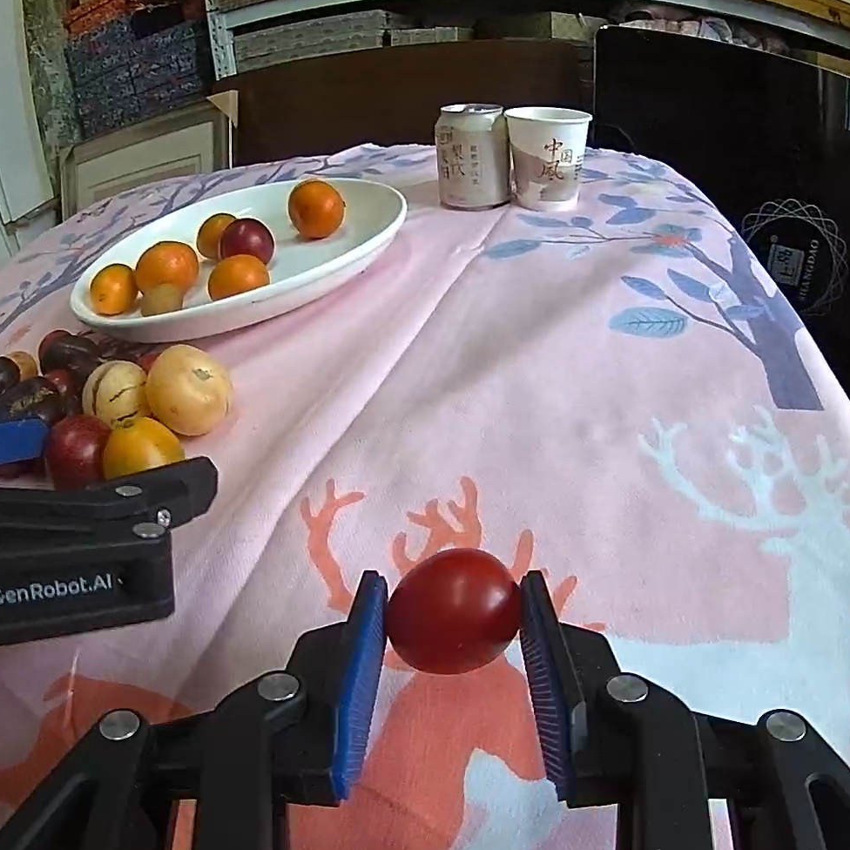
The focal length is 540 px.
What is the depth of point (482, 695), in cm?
14.2
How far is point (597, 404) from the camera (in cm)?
22.2
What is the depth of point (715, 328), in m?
0.254
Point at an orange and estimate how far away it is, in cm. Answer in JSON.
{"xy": [313, 205], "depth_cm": 35.9}
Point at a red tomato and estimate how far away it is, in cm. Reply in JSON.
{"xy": [453, 614], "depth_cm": 10.7}
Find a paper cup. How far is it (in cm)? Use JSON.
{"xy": [545, 138], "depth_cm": 36.7}
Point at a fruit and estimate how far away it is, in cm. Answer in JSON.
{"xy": [187, 387], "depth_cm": 21.7}
